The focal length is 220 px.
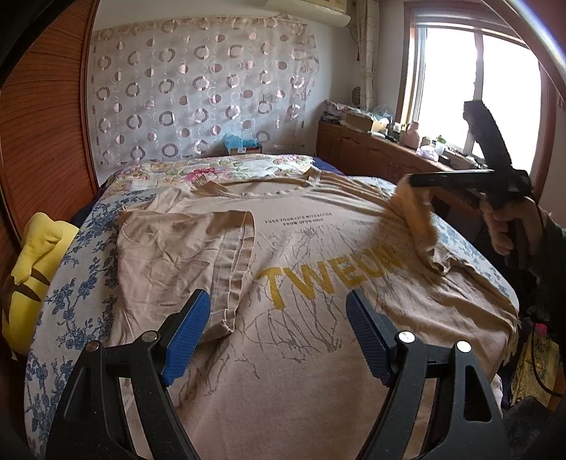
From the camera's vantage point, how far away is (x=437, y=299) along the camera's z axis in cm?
19.5

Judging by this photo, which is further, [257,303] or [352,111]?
[352,111]

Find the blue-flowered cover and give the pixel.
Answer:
(71, 294)

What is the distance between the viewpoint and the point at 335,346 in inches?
6.01

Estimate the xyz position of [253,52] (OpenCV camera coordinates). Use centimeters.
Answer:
(-22.0, -170.5, 147.7)

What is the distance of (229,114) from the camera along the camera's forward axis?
1.798m

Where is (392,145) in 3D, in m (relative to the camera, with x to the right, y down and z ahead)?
(0.872, -0.697, 1.386)

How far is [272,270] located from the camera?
21.8 cm

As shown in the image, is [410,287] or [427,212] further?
[427,212]

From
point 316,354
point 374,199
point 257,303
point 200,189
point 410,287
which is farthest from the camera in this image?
point 374,199

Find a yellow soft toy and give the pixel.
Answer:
[32, 262]

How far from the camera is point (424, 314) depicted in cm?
17.9

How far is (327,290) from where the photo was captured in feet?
0.666

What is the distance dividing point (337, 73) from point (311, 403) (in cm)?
263.6

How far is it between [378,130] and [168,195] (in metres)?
1.873

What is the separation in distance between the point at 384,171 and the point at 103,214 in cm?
174.3

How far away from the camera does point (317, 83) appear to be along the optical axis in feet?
6.071

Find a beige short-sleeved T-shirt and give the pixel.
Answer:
(318, 318)

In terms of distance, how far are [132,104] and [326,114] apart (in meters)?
1.958

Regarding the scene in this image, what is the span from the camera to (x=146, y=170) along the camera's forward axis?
3.624 feet
